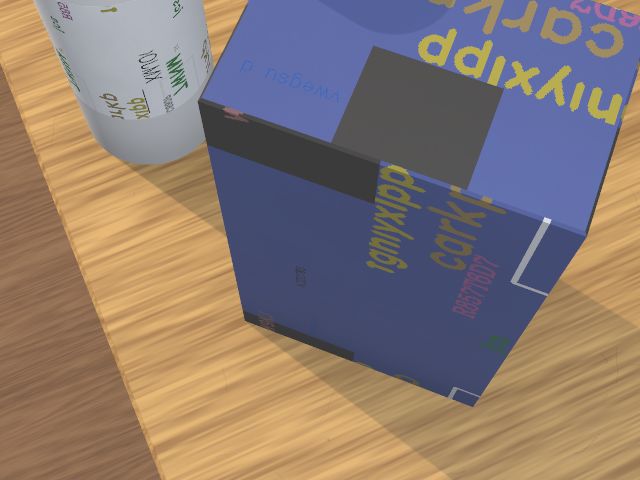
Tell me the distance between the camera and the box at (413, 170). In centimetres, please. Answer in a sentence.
As far as I can tell, the box at (413, 170) is 23.1 centimetres from the camera.
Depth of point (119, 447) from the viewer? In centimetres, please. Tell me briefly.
The distance between the lens and point (119, 447) is 132.0 centimetres.
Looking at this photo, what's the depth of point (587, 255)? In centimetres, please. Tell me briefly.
Point (587, 255) lies at roughly 41.3 centimetres from the camera.
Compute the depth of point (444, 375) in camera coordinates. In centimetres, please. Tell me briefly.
Point (444, 375) lies at roughly 36.4 centimetres from the camera.
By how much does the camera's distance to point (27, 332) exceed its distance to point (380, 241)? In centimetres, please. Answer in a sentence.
From the viewpoint, point (27, 332) is farther than point (380, 241) by approximately 110.7 centimetres.
